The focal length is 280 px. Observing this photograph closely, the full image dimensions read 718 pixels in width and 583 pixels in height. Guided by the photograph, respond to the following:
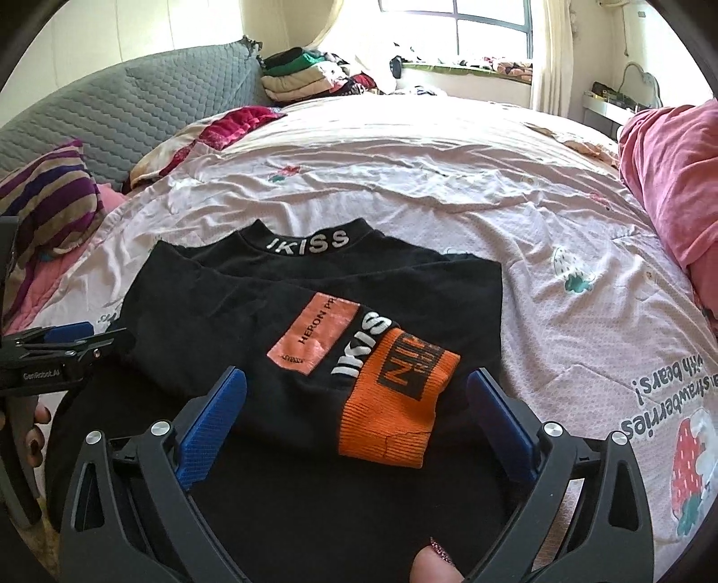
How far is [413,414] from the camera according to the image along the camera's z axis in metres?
0.144

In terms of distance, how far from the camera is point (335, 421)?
140 millimetres

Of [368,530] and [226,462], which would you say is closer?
[368,530]

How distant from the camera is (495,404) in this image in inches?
3.31

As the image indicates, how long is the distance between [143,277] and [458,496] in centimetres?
35.4

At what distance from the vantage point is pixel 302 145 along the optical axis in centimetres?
54.9

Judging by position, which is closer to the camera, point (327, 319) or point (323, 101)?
point (327, 319)

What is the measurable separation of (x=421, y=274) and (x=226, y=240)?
9.24 inches

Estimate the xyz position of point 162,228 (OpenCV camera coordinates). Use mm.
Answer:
(-356, -121, 403)

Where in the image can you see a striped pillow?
(49,197)

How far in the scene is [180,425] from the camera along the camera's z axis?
68 mm

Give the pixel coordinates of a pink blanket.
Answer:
(673,179)

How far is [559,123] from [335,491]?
1511 mm

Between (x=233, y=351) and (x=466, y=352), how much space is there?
0.167 metres

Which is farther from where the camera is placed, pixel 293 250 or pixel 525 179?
pixel 525 179

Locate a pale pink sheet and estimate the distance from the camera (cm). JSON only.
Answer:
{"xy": [560, 215], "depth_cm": 29.7}

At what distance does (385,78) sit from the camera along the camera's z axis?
1.827 metres

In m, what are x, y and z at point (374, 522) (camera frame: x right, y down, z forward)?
(0.009, 0.121, 0.109)

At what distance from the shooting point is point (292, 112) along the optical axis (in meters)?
1.114

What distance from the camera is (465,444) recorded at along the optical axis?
133 mm
